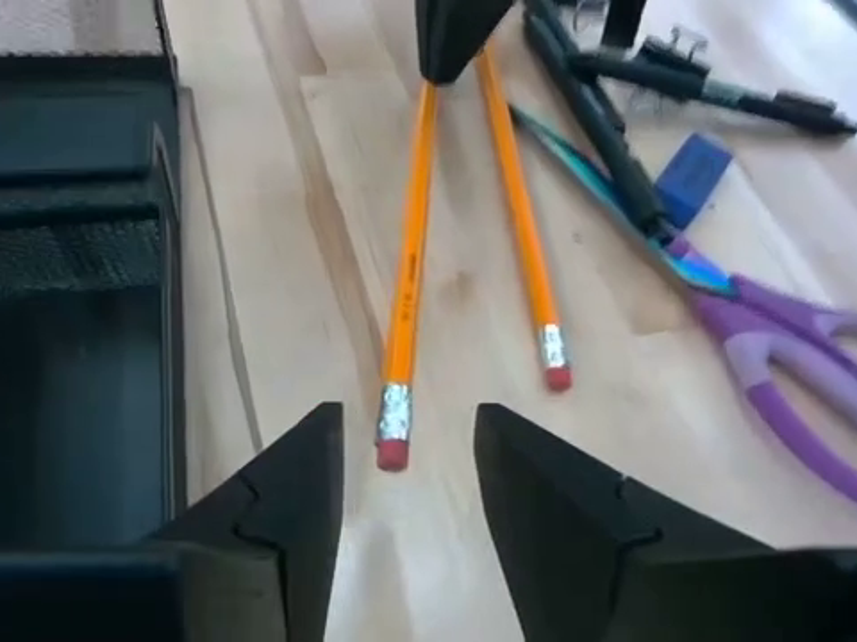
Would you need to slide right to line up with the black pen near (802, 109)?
Yes.
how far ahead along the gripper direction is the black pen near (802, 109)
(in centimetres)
~17.8 cm.
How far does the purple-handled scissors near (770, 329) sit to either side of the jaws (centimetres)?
Right by 12.9 cm.
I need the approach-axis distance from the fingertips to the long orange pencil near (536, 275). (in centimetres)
~9.9 cm.
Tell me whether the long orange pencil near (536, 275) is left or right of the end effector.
Right.
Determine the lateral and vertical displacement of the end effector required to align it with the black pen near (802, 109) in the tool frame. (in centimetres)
Right by 18.7 cm, up by 5.9 cm.
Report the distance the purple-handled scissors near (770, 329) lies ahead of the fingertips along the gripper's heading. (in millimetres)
~87 mm.
